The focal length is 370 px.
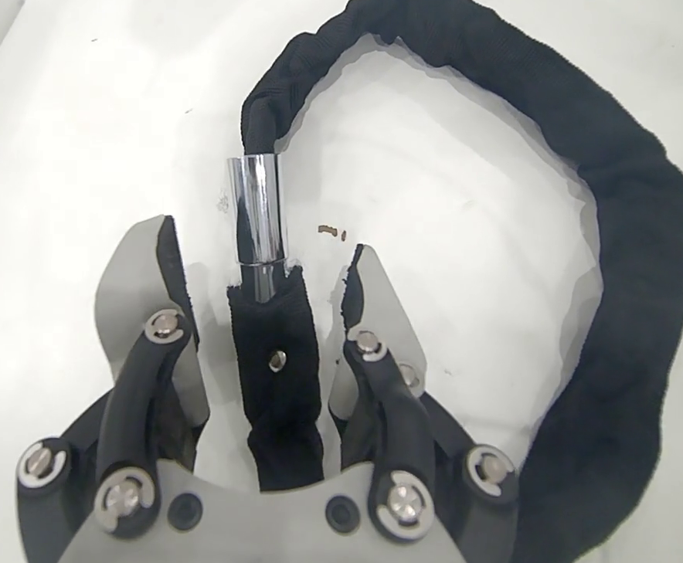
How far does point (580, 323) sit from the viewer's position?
15.4 centimetres

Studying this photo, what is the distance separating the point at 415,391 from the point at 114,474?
0.213ft

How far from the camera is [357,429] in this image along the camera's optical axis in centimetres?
8.3

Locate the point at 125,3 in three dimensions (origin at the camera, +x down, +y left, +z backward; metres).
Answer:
(-0.158, 0.120, -0.175)

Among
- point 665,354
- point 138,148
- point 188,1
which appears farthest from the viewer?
point 188,1

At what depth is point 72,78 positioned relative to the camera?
16.1 cm

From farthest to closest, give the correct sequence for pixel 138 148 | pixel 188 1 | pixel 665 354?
pixel 188 1 > pixel 138 148 > pixel 665 354

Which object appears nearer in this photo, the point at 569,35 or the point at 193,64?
the point at 193,64

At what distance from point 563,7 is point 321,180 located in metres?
0.164

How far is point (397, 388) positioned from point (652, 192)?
12.7cm

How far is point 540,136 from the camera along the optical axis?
0.174 meters

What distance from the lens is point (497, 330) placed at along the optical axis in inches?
5.94

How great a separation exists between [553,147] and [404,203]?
6.8 centimetres

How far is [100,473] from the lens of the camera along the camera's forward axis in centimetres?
5.9

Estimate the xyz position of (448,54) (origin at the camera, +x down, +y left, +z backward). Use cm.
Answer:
(-10.3, -4.9, -17.0)

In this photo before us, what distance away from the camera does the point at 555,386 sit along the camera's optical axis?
0.484 ft

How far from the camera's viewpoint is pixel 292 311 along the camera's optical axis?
0.402ft

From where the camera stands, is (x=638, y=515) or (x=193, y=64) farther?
(x=193, y=64)

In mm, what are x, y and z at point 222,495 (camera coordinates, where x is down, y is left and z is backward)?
(35, 19, -60)

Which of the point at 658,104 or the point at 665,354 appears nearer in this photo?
the point at 665,354

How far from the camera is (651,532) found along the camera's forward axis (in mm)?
138

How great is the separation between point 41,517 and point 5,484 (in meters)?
0.102

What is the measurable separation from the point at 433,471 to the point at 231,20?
0.215 m
